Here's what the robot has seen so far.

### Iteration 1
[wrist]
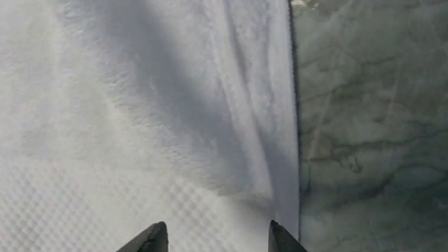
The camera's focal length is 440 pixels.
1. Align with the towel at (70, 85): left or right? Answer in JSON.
{"answer": "left"}

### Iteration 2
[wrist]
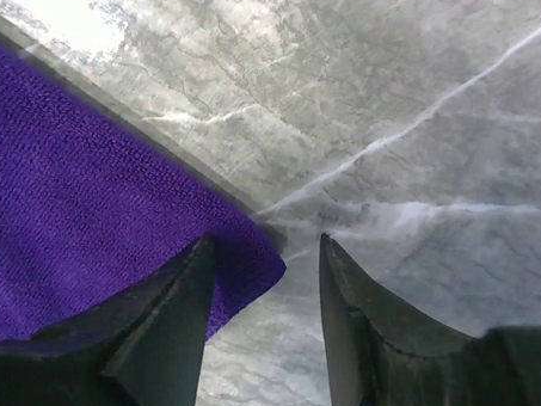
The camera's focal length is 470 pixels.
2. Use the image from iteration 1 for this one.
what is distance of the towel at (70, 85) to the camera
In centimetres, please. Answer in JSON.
{"answer_cm": 19.1}
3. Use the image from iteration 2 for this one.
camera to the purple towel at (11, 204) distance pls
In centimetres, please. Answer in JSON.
{"answer_cm": 14.8}
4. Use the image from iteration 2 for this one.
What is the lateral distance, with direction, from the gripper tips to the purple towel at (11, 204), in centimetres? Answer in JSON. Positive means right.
{"right_cm": -8.0}
